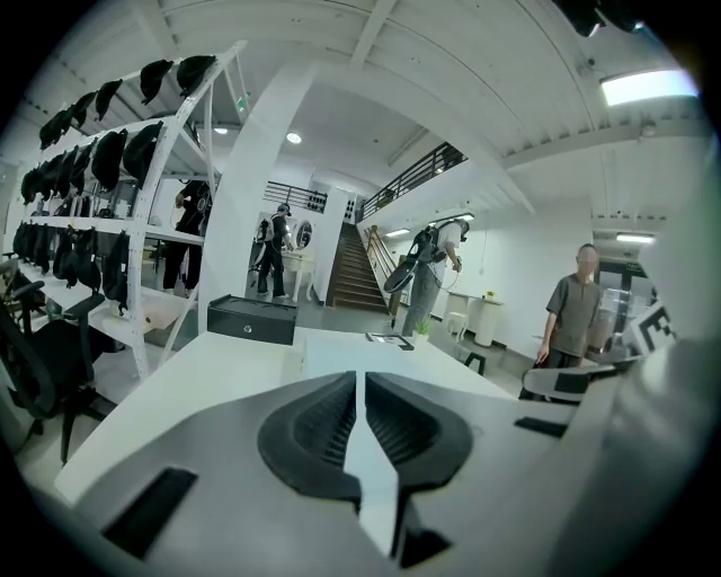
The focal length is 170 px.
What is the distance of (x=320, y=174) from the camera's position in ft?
20.10

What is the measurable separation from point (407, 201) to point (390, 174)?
3.87m

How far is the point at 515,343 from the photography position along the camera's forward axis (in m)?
2.29

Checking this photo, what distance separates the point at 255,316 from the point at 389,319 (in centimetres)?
297.6

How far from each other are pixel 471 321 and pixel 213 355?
359.0 cm

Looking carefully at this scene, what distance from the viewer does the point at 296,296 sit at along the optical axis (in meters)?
2.98

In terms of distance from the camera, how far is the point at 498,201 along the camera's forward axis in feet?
8.56

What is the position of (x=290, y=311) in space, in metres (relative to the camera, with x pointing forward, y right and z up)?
(0.517, -0.224, -0.072)

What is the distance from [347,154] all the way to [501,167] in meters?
6.07

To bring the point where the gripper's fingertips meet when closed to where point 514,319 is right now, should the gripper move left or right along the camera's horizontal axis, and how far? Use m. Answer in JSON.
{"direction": "right", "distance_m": 2.726}

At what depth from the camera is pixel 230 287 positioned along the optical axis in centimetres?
93.5

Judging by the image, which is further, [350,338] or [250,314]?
[350,338]

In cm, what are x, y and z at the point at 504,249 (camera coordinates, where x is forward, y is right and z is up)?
(272.1, 282.1, 77.4)

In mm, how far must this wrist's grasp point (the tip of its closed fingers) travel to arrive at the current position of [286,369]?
323

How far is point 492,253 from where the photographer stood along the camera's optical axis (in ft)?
9.56

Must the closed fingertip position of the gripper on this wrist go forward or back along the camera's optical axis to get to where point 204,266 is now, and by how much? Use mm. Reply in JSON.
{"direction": "forward", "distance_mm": 670}

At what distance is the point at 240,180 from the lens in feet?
2.61

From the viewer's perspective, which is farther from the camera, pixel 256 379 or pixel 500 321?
pixel 500 321

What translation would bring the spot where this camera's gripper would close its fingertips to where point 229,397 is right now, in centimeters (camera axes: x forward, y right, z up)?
(10.8, -23.1, -13.1)

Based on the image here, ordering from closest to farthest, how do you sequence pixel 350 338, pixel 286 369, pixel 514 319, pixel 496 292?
pixel 286 369
pixel 350 338
pixel 514 319
pixel 496 292

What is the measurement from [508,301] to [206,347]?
379.1 cm

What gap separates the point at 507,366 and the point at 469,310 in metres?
1.32

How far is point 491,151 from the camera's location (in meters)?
1.44

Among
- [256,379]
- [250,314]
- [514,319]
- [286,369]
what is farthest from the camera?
[514,319]

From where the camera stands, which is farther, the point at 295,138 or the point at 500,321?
the point at 295,138

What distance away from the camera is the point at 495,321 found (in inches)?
94.62

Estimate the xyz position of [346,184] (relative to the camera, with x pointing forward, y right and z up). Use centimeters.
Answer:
(657.1, -59.6, 446.6)
